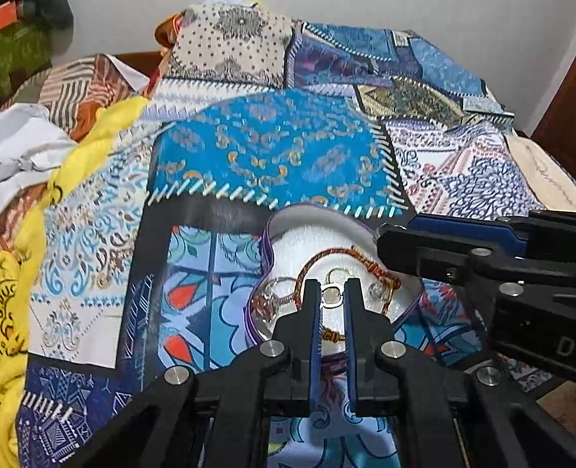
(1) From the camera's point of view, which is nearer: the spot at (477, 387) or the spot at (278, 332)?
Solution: spot at (477, 387)
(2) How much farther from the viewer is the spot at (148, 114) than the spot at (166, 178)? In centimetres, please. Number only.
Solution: 19.2
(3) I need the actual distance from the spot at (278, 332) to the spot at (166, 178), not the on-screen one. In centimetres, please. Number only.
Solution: 17.9
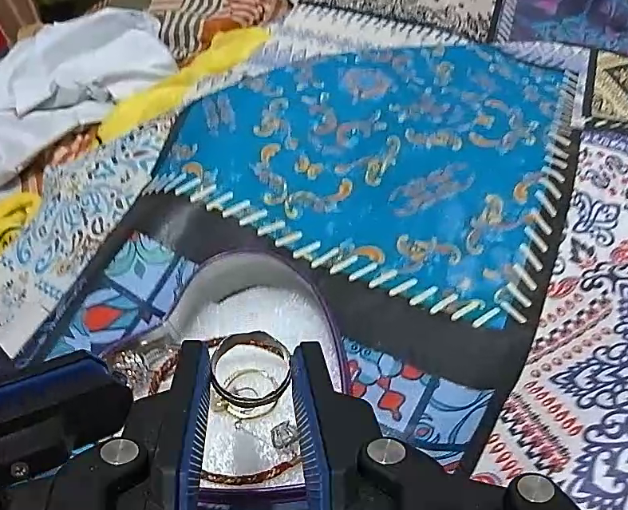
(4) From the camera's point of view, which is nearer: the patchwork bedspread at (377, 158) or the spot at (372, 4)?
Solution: patchwork bedspread at (377, 158)
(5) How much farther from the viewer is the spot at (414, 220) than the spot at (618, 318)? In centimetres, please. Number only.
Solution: 6.4
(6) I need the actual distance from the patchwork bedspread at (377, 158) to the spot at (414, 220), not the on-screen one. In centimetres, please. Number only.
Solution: 4.5
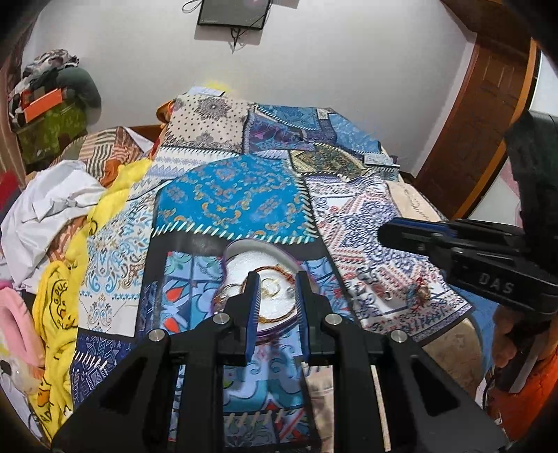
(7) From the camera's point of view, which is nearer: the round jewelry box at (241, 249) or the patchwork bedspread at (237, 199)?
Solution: round jewelry box
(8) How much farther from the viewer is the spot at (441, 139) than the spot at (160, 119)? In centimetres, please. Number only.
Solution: 94.3
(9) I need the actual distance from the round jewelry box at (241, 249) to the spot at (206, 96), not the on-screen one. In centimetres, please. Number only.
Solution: 54.0
